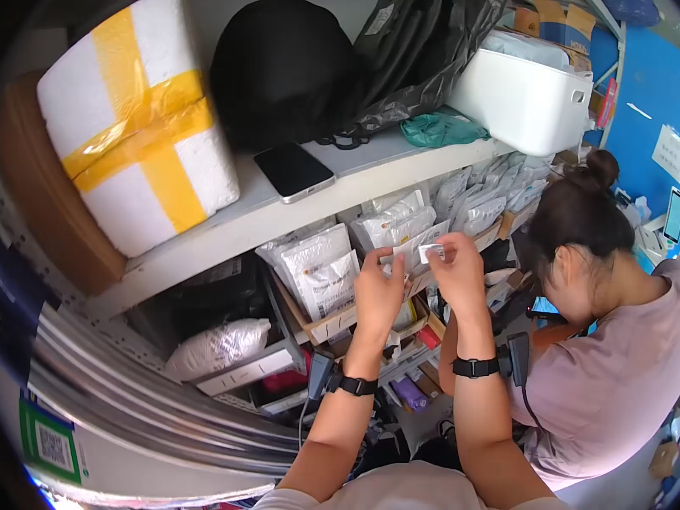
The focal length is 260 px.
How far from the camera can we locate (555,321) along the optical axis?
41.0 cm

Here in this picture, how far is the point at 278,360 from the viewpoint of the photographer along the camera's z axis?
41.2 cm

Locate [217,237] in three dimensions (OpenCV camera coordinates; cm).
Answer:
(-14.7, -2.0, 29.0)

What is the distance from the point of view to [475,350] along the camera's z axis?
28.5 cm

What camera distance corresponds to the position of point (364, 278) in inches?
14.74

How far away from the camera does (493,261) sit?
71.7 cm

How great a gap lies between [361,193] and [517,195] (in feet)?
1.348

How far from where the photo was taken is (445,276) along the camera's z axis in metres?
0.336

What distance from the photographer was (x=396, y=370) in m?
1.235

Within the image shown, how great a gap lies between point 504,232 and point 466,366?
0.410 metres

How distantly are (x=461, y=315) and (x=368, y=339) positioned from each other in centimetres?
13.1

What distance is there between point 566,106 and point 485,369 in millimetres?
402

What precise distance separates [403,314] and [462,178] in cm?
40.3

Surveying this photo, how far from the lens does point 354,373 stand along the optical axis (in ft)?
1.112

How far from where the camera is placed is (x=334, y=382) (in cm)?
33.2

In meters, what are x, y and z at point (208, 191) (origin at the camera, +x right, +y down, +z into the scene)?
(-0.154, -0.072, 0.270)

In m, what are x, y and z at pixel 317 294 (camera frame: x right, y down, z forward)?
(-0.036, 0.063, 0.411)

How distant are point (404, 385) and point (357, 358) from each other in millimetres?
1086
